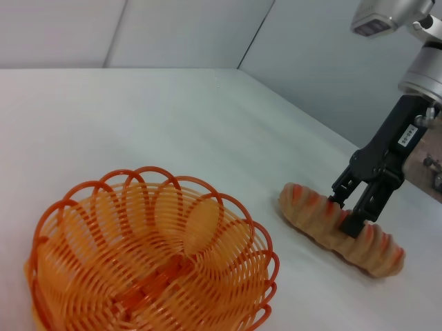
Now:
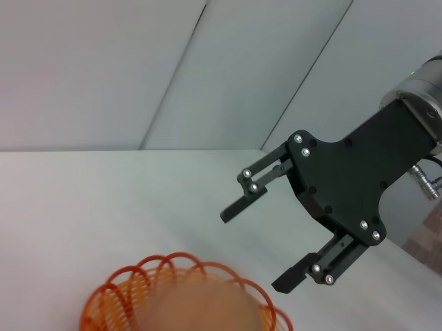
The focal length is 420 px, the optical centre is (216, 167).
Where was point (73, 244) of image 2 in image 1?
[31, 165]
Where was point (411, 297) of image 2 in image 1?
[392, 208]
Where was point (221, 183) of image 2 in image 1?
[196, 102]
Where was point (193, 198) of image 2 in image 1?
[165, 117]
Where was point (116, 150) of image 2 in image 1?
[77, 68]
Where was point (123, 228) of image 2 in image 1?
[88, 148]
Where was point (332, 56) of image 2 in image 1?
out of view
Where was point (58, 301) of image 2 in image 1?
[16, 223]
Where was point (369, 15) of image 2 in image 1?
out of view
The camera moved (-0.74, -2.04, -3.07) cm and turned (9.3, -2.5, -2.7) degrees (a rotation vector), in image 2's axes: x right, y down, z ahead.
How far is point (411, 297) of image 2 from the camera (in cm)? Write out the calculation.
Same point in image 1: (392, 208)
Lens distortion: small
With the camera's turn undone = (392, 208) rotated by (-9.3, 2.5, 2.7) degrees = (416, 289)
Disparity in y = 289 - 297 = -8 px, too small to triangulate
Depth ≈ 61.0 cm
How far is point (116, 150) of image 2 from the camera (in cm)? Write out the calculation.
Same point in image 1: (77, 68)
Lens distortion: small
With the camera's turn undone = (77, 68) rotated by (-9.3, 2.5, 2.7) degrees = (103, 133)
Disparity in y = 133 - 150 = -17 px
Pixels from centre = 133 - 167 = -34 px
Depth = (focal length * move down - pixels from centre * move ahead) / disparity = (420 * (-2.04) - (-34) * (-3.07)) / (-17) = (-856.8 - 104.38) / (-17) = -961.18 / (-17) = 56.5 cm
